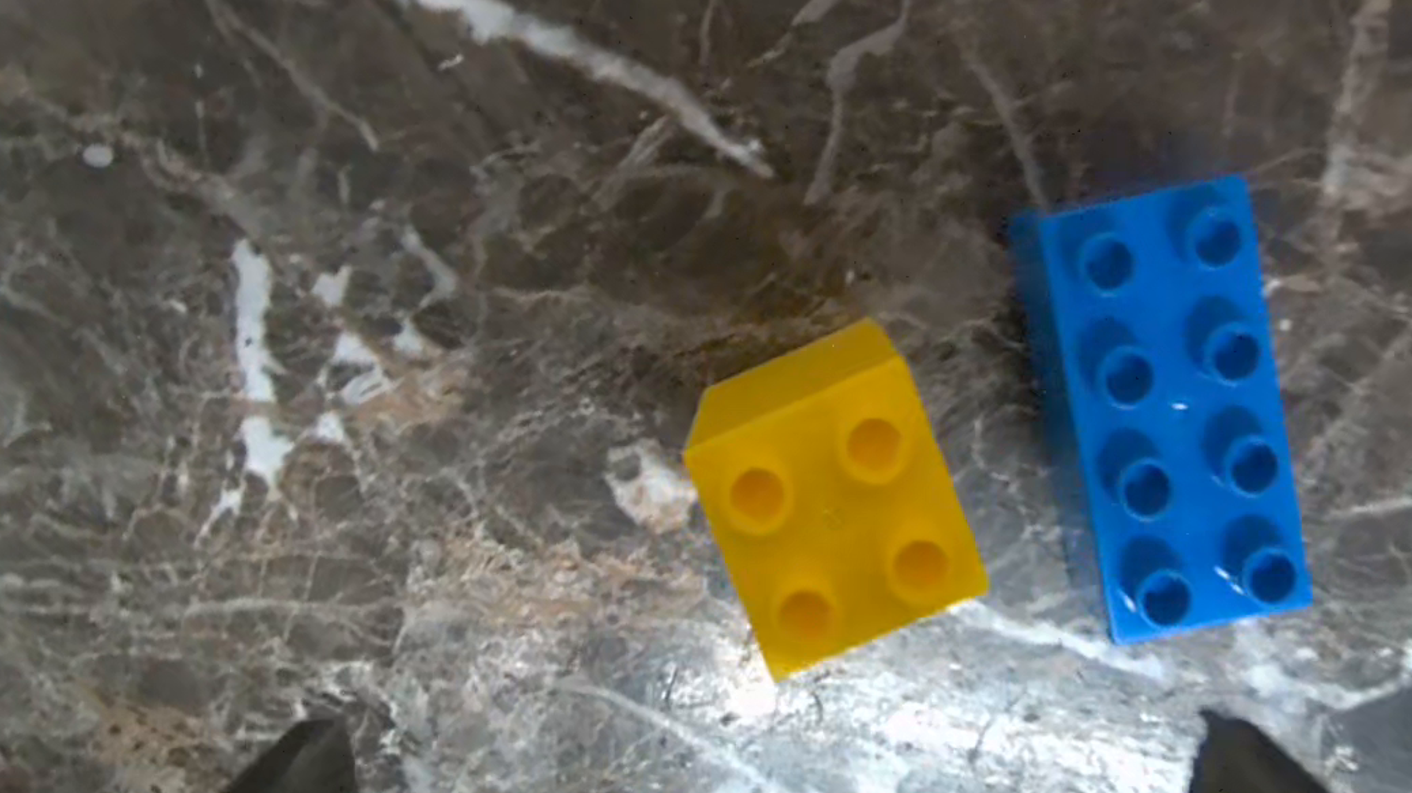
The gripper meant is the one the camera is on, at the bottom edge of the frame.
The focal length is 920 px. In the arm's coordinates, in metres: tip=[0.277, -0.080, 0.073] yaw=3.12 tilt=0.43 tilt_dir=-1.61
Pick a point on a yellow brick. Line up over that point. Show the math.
Yellow brick: pixel (834, 516)
Spot straight below the gripper: (768, 658)
Error right in the picture: about 0.009 m
Error up in the picture: about 0.017 m
Picture right, in the arm's axes = (cos(yaw), sin(yaw)) = (cos(3.12), sin(3.12)) = (-1.000, 0.022)
Picture up, in the arm's axes = (-sin(yaw), cos(yaw)) = (-0.022, -1.000)
Move = error right * picture right + error up * picture up = 0.009 * (-1.000, 0.022) + 0.017 * (-0.022, -1.000) = (-0.009, -0.017) m
Target = tip + move = (0.277, -0.080) + (-0.009, -0.017) = (0.268, -0.097) m
Distance to move = sqrt((-0.009)^2 + (-0.017)^2) = 0.019 m
Lined up before moving (within 0.02 m)? 0.019 < 0.02, so yes
